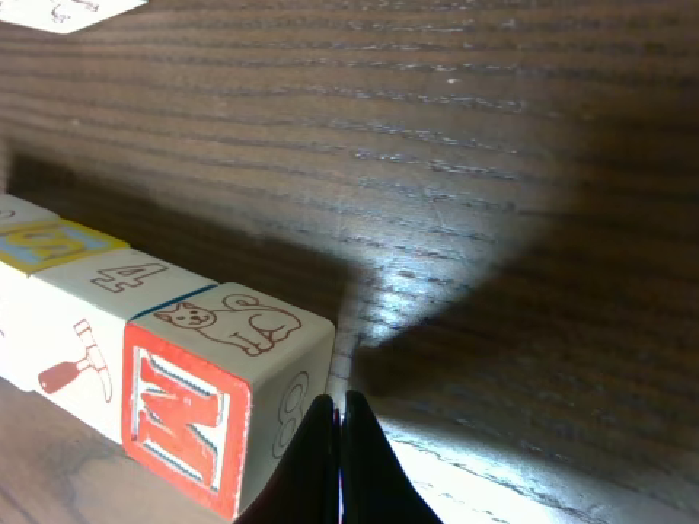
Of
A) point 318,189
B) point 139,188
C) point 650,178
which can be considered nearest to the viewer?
point 650,178

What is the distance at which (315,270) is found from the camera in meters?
0.100

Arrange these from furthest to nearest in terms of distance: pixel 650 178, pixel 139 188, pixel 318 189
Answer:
pixel 139 188 > pixel 318 189 > pixel 650 178

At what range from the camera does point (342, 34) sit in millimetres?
86

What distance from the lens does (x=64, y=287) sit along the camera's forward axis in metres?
0.090

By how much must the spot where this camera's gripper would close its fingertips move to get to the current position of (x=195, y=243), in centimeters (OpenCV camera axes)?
(-3.3, -3.9, 1.8)

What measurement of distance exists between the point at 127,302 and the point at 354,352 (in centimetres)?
4.7

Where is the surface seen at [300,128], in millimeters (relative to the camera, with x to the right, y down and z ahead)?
(-10, -27, 94)

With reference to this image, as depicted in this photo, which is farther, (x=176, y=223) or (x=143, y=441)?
(x=176, y=223)

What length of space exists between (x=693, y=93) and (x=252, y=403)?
0.259 ft

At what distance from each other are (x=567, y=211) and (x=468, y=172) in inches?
0.68

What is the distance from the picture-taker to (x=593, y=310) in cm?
7.9

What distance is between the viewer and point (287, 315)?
0.324 ft

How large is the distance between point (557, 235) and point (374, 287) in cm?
3.5

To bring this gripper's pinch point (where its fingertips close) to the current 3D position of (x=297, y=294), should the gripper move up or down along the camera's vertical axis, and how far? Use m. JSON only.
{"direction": "up", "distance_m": 0.027}

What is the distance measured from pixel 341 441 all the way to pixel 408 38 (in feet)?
0.226

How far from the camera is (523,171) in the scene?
7.9 centimetres

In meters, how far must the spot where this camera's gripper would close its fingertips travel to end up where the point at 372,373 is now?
0.015

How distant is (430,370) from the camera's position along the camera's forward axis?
0.094m

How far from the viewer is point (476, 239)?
0.277 ft

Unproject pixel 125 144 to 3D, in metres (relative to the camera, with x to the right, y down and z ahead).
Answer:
(-0.056, -0.029, 0.116)

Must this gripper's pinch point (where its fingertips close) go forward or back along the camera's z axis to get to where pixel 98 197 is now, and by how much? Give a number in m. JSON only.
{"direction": "forward", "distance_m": 0.029}

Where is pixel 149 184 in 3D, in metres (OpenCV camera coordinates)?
(-0.050, -0.019, 0.115)

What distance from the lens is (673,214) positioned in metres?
0.071

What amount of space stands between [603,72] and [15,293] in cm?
11.6

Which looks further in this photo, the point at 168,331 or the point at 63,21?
the point at 63,21

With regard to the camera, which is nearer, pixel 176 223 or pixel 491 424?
pixel 491 424
